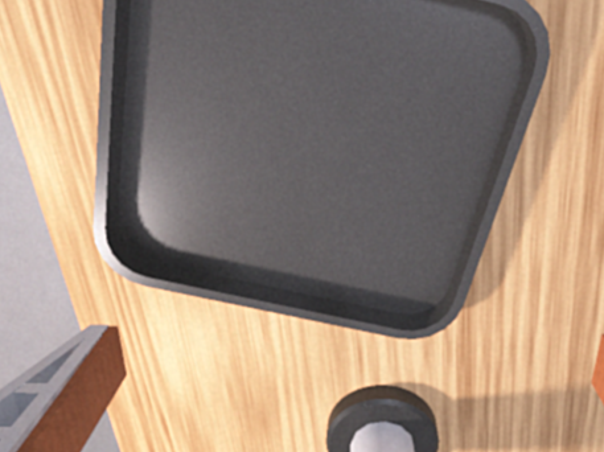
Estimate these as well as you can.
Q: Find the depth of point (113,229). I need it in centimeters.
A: Around 40.3 centimeters
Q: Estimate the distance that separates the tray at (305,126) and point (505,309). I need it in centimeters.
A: Around 19.7 centimeters
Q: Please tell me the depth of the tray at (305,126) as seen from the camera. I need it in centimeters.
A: Around 37.2 centimeters
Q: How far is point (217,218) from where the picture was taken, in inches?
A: Around 15.9 inches
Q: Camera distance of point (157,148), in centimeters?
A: Around 38.9 centimeters
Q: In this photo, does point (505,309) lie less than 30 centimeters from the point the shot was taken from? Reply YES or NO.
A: NO
